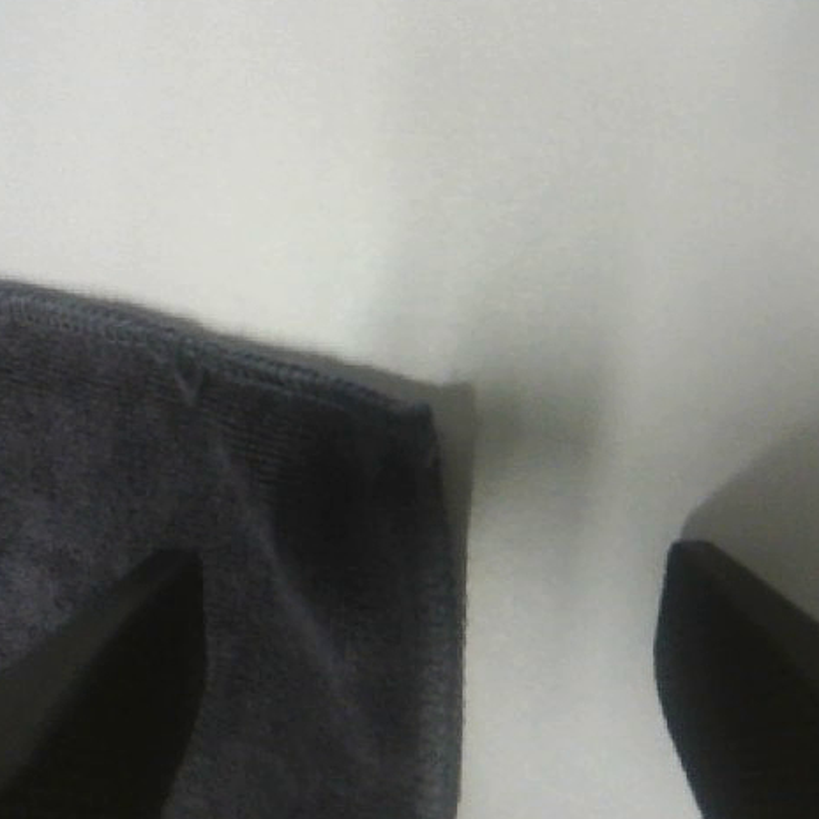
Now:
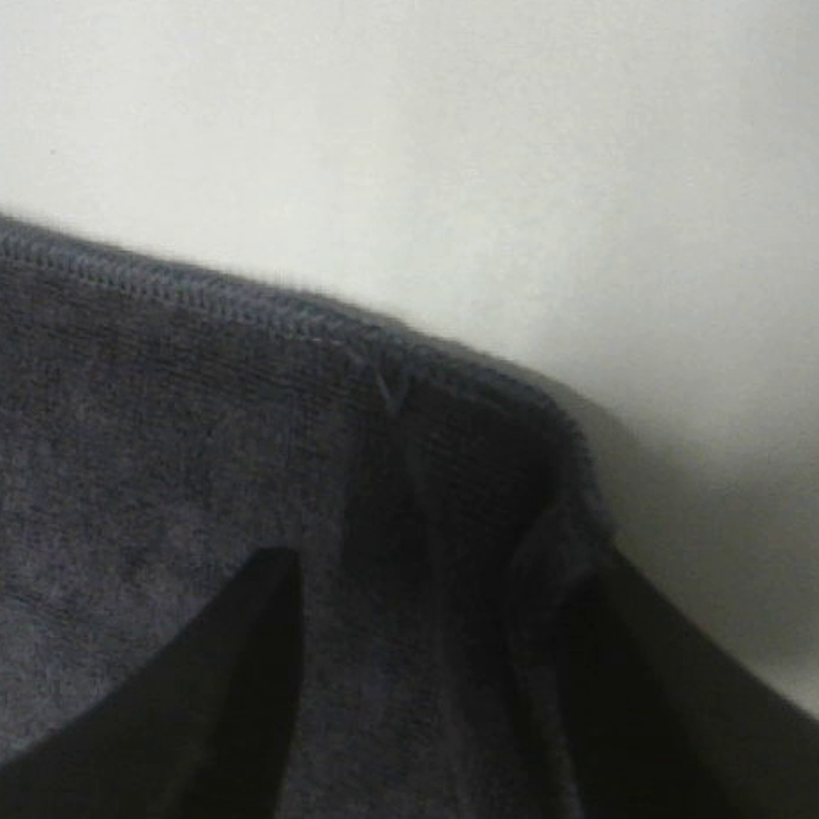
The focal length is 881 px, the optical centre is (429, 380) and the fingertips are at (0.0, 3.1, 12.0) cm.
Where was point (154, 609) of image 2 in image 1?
[18, 594]
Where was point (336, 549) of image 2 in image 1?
[161, 528]
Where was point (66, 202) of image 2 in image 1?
out of view
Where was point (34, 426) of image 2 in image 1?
out of view
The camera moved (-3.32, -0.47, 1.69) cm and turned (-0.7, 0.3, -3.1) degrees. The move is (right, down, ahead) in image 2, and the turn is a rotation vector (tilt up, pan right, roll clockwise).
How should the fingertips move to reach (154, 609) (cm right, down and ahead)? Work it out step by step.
In image 1: (18, 594)
Lens distortion: small
Corrected for the turn = (18, 594) rotated by (0.7, -0.3, 3.1) degrees = (3, 561)
Disparity in x = 3 − 154 = -151 px
Pixels from centre = 3 − 429 = -426 px
Depth = (focal length × move right − pixels from centre × move ahead) ÷ disparity = (881 × (-3.32) − (-426) × 1.69) ÷ (-151) = (-2924.92 − (-719.94)) ÷ (-151) = -2204.98 ÷ (-151) = 14.6 cm
Right of the camera = (x − centre x) × depth ÷ focal length = (154 − 429) × 14.6 ÷ 881 = -4.6 cm
Down from the camera = (y − centre y) × depth ÷ focal length = (609 − 380) × 14.6 ÷ 881 = 3.8 cm
From the fingertips = (right, down, depth) − fingertips = (-4.6, 3.8, 14.6) − (0.0, 3.1, 12.0) = (-4.6, 0.7, 2.6) cm
Between the fingers? no
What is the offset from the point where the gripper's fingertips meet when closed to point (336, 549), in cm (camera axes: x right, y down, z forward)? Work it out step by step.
In image 1: (161, 528)
Lens distortion: small
Corrected for the turn = (161, 528) rotated by (0.7, -0.3, 3.1) degrees = (149, 502)
Disparity in x = 149 − 336 = -187 px
Pixels from centre = 149 − 429 = -280 px
Depth = (focal length × move right − pixels from centre × move ahead) ÷ disparity = (881 × (-3.32) − (-280) × 1.69) ÷ (-187) = (-2924.92 − (-473.2)) ÷ (-187) = -2451.72 ÷ (-187) = 13.1 cm
Right of the camera = (x − centre x) × depth ÷ focal length = (336 − 429) × 13.1 ÷ 881 = -1.4 cm
Down from the camera = (y − centre y) × depth ÷ focal length = (549 − 380) × 13.1 ÷ 881 = 2.5 cm
From the fingertips = (right, down, depth) − fingertips = (-1.4, 2.5, 13.1) − (0.0, 3.1, 12.0) = (-1.4, -0.6, 1.1) cm
Between the fingers? maybe
